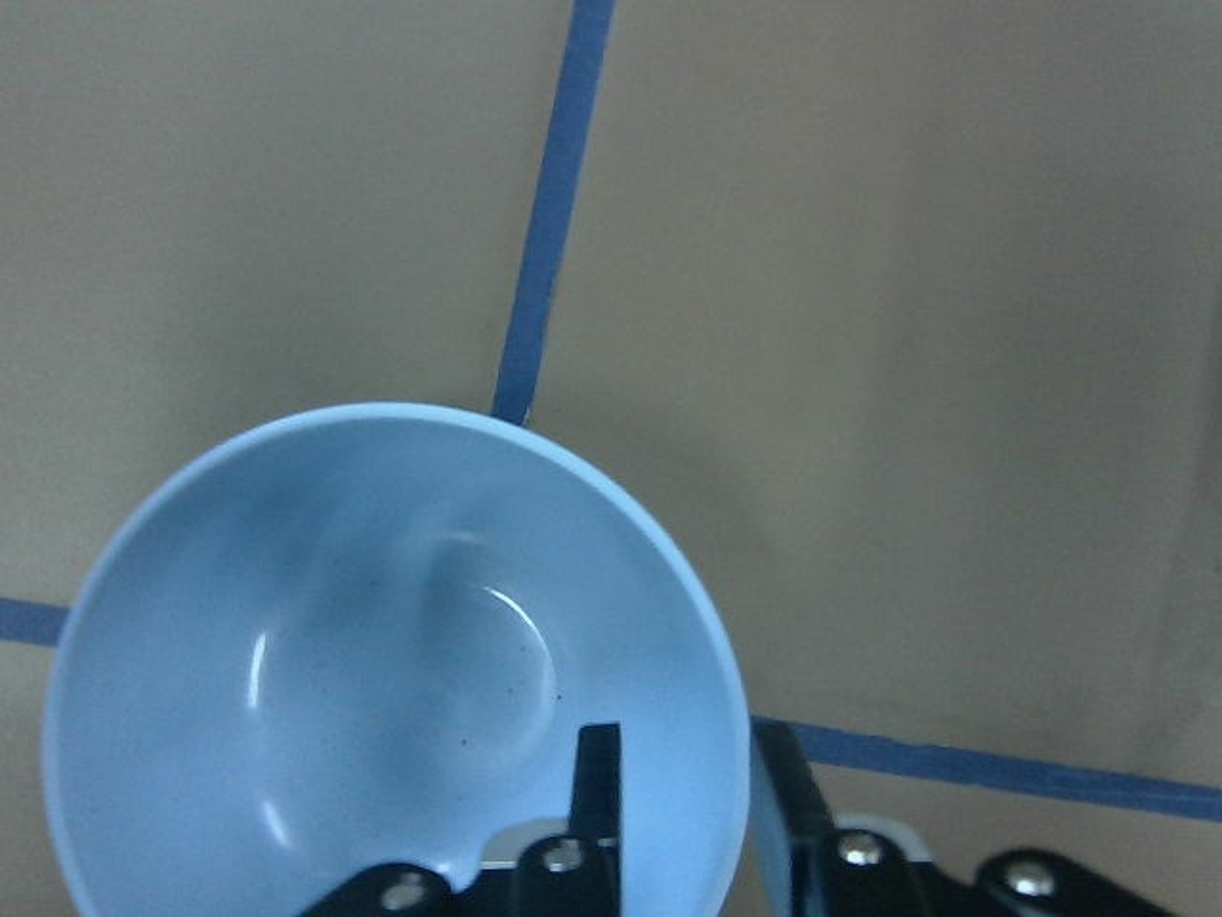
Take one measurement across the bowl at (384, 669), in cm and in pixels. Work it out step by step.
Physical size ~ 12.7 cm
Opposite edges: (54, 660), (734, 660)
Size in the image = 734 - 54 = 680 px
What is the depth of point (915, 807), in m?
0.24
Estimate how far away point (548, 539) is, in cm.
20.5
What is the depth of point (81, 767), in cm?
16.5
